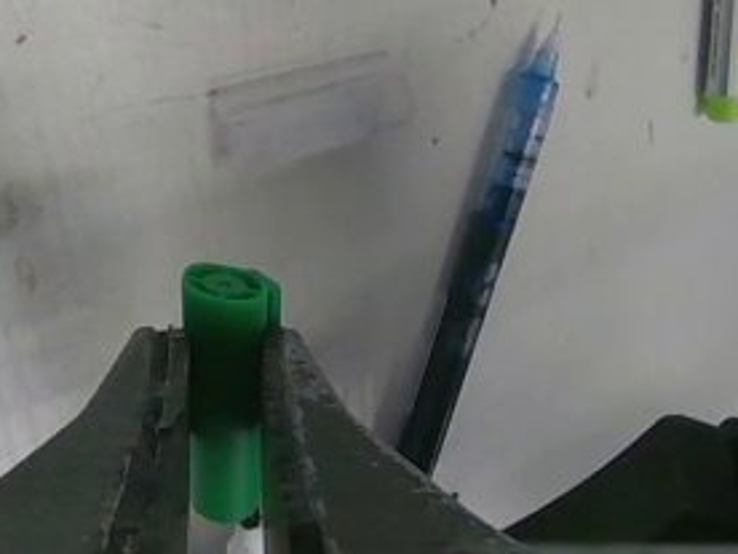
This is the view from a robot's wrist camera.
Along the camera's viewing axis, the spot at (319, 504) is 8.6cm out.
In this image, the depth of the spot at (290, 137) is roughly 20.0cm.
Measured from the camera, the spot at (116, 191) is 17.9cm away.
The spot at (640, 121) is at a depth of 27.2cm.
